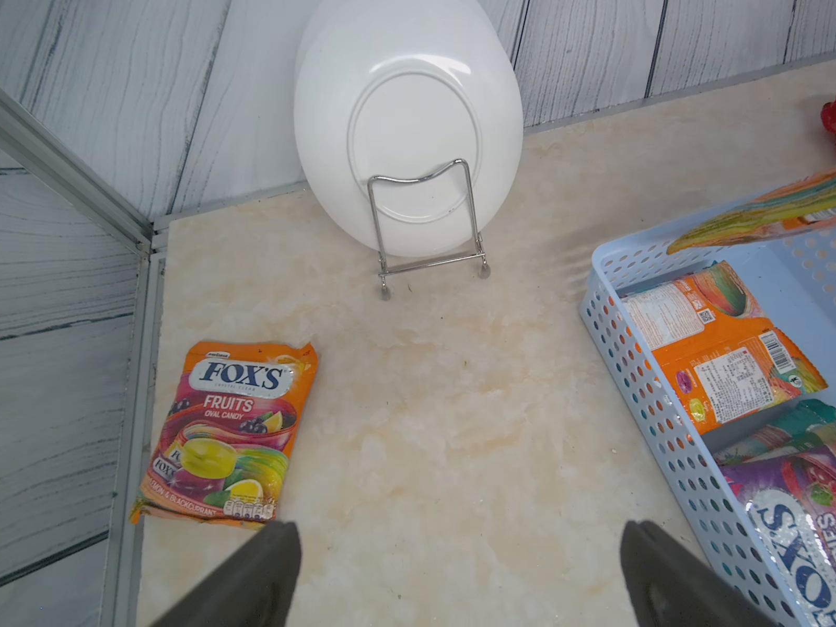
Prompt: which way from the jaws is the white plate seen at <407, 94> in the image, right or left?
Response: Left.

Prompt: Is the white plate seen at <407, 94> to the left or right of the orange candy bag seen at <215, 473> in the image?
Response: Right.

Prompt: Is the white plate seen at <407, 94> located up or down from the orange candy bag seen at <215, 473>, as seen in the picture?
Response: Up.

